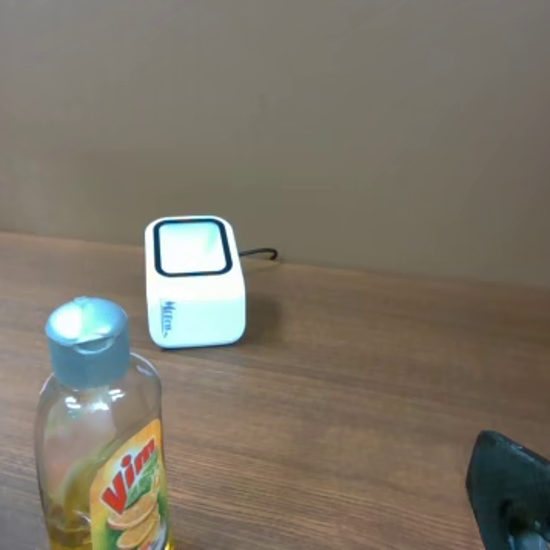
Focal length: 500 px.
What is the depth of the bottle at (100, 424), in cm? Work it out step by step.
Physical size ≈ 5.2 cm
Opposite edges: (35, 429), (160, 421)
Size in pixels = √((160 - 35)² + (429 - 421)²) = 125 px
Depth = focal length × physical size / size in pixels = 500 × 5.2 / 125 = 20.8 cm
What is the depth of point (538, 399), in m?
0.401
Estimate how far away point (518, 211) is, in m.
0.552
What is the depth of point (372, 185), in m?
0.580
